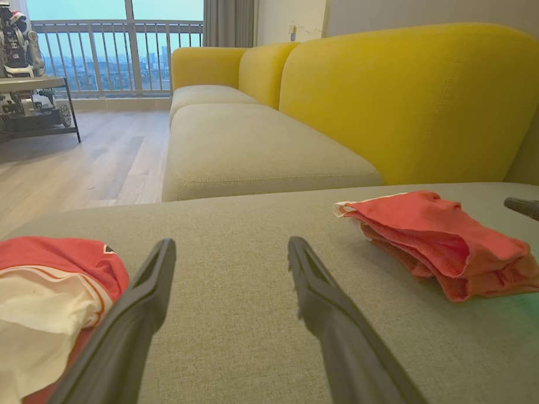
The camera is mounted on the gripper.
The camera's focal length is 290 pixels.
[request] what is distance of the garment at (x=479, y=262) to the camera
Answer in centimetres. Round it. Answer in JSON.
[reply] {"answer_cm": 23}
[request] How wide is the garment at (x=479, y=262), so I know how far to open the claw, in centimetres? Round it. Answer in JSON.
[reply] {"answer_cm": 8}
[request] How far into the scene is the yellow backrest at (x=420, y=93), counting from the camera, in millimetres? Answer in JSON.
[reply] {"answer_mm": 661}
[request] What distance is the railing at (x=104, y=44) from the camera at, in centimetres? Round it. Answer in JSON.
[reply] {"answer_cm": 345}
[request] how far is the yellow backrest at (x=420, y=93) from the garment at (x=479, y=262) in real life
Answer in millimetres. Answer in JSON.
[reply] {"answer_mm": 597}
